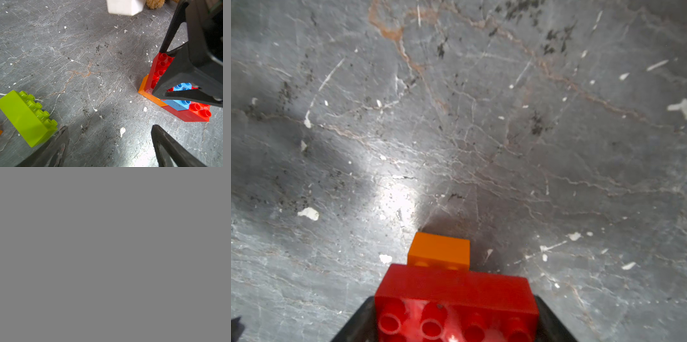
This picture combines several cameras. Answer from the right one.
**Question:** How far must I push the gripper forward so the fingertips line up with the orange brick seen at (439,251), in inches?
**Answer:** About 0.8 inches.

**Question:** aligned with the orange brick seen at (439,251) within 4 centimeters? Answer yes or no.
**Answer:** Yes.

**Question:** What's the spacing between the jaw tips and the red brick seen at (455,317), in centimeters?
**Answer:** About 1.2 centimeters.

